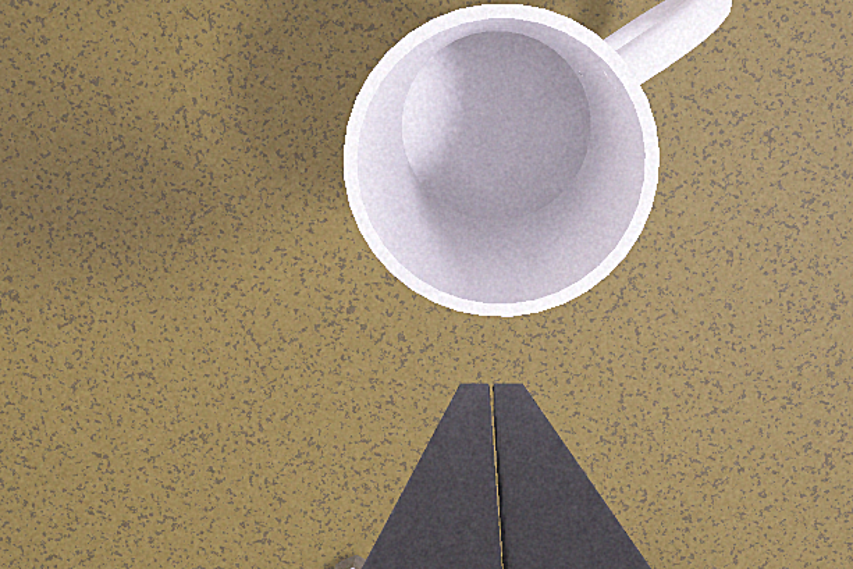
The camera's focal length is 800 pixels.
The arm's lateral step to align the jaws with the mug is 11 millimetres right.
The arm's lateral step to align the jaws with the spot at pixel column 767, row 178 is 99 millimetres right.
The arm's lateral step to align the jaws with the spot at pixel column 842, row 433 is 133 millimetres right.
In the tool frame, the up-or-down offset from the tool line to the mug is 33 millimetres up.
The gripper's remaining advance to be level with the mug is 122 millimetres.
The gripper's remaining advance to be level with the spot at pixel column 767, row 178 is 123 millimetres.
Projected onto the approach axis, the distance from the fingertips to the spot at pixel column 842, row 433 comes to 120 millimetres.
